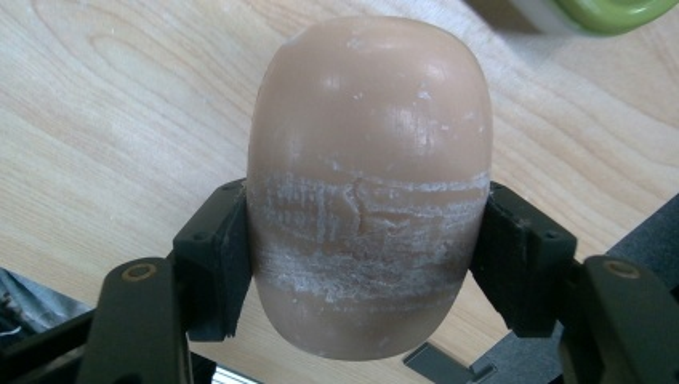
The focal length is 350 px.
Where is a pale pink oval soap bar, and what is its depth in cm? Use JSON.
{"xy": [369, 162], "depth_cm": 6.7}
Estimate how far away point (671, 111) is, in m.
0.154
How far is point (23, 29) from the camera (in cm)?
13.1
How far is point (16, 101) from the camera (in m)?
0.142
